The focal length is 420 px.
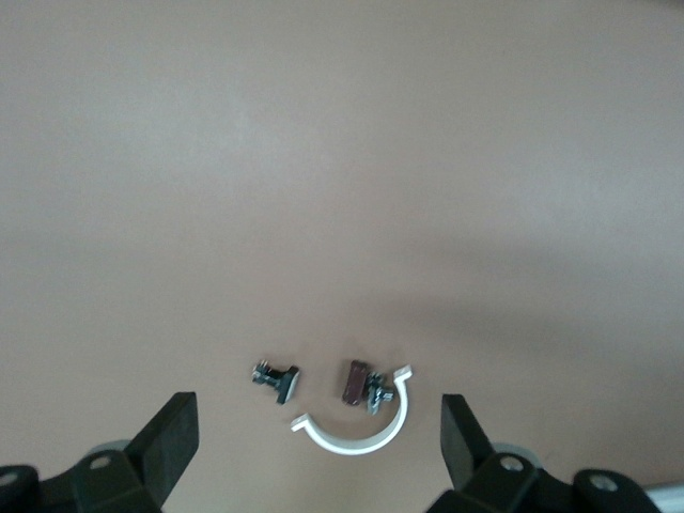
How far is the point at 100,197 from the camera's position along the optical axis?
23.25 inches

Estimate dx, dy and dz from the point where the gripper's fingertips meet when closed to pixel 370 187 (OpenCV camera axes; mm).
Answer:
(45, -165, 418)

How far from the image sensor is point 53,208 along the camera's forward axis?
59.4 centimetres

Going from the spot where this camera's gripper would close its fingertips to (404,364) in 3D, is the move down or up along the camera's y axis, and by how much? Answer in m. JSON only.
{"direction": "down", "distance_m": 0.094}

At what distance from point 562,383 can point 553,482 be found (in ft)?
1.969

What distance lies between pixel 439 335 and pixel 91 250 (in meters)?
0.529

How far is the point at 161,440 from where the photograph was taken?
121mm

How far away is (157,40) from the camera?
1.816 feet

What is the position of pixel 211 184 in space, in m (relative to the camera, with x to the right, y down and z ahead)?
(-0.190, -0.109, 0.585)

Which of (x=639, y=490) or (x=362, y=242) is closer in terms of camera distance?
(x=639, y=490)

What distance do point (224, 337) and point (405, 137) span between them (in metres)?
0.392

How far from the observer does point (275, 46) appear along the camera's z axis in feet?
1.813

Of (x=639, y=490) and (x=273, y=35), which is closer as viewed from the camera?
(x=639, y=490)

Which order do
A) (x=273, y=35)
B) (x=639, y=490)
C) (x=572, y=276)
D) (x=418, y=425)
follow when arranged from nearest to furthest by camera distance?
1. (x=639, y=490)
2. (x=273, y=35)
3. (x=572, y=276)
4. (x=418, y=425)

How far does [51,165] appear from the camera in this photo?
0.584 m

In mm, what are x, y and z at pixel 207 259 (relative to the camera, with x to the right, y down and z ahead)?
(-200, -3, 603)

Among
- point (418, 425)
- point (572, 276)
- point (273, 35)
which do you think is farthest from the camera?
point (418, 425)

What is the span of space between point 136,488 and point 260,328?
538 millimetres

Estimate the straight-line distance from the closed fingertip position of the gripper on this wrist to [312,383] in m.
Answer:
0.486

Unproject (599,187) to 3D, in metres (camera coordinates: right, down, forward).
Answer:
(0.356, -0.103, 0.576)

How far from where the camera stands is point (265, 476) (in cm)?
66.0

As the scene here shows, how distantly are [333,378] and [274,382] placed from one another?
9.0cm

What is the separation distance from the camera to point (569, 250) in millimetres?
591

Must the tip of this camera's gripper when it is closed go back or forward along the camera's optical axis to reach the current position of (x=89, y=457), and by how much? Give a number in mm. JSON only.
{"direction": "back", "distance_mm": 56}

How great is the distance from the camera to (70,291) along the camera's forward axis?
61.5 cm

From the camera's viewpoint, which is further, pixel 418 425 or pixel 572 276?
pixel 418 425

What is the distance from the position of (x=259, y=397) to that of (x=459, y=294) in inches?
13.43
